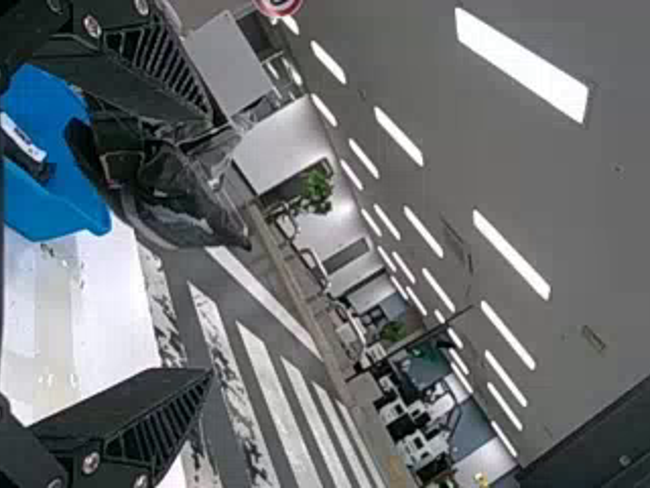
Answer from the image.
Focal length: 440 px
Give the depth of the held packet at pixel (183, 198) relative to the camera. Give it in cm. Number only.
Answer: 29.2
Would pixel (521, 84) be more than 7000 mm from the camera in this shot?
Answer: no
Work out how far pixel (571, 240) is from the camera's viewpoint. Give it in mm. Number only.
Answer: 3322
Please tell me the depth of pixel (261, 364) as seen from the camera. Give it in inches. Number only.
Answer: 154.7
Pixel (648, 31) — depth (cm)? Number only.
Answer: 179.9
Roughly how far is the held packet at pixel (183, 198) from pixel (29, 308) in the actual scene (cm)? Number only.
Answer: 29.4
